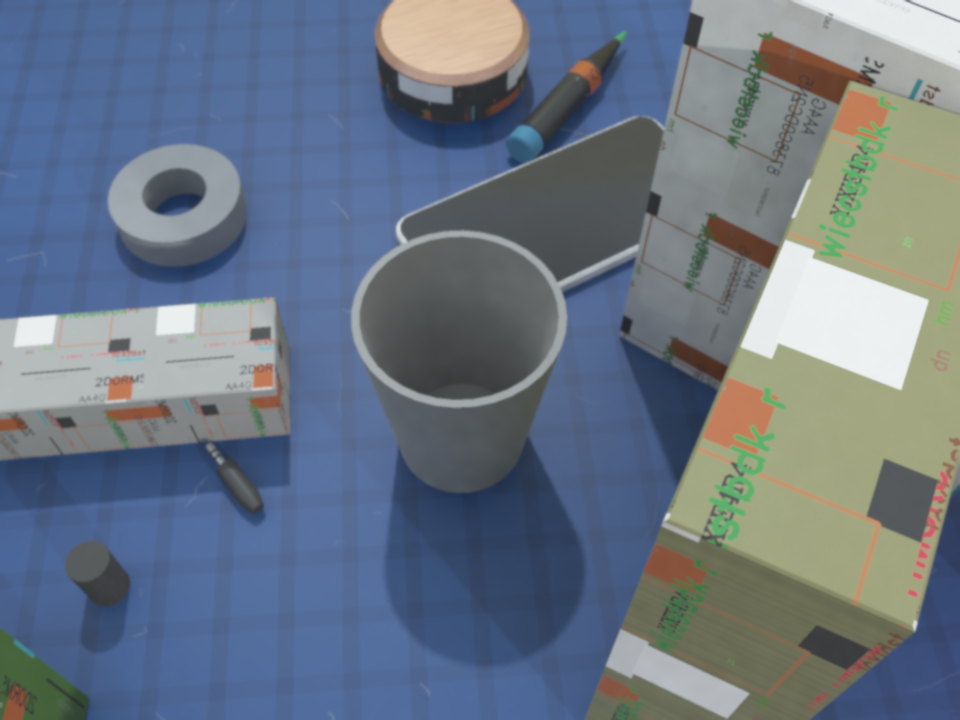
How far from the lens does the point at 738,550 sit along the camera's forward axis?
21.6 centimetres

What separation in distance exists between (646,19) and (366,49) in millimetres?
170

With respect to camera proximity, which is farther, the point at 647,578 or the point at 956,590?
the point at 956,590

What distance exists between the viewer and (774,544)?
0.216m

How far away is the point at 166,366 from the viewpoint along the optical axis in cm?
42.3

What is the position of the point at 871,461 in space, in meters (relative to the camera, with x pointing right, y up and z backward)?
(0.089, -0.023, -0.227)

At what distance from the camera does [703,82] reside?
0.341 meters

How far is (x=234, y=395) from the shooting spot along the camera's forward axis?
41.8 centimetres

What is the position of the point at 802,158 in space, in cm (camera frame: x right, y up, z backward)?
(10.9, 6.8, -33.9)

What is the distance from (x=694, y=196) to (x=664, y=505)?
136 mm

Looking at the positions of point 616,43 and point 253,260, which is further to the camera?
point 616,43

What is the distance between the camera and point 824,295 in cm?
25.2

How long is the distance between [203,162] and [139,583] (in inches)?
8.59

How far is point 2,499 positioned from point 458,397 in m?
0.203

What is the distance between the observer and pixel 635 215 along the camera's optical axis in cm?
51.2

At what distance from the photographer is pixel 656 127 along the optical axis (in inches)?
21.48

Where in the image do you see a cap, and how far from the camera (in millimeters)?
(97,573), 386 millimeters

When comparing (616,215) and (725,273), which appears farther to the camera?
(616,215)
